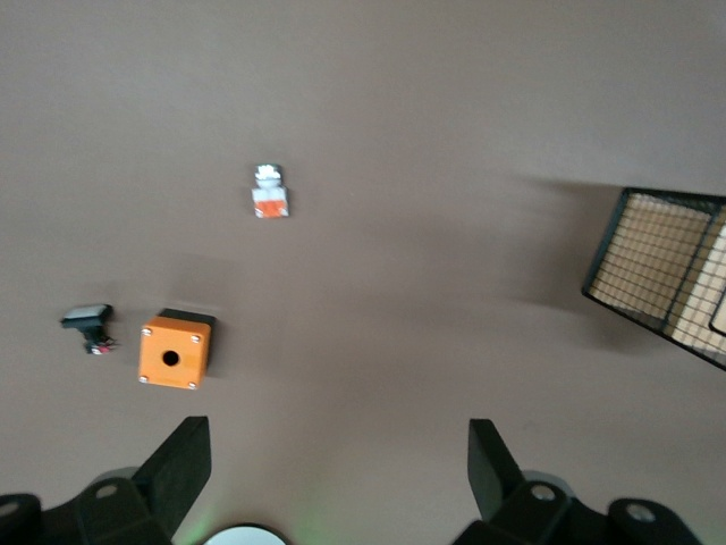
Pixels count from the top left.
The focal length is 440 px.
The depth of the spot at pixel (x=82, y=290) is 22.3 in.
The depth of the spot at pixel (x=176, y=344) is 21.0 in.
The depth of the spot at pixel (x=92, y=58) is 19.6 in.
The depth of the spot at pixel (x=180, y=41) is 19.7 in.
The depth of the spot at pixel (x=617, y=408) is 26.9 in.
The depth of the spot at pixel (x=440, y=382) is 25.4 in.
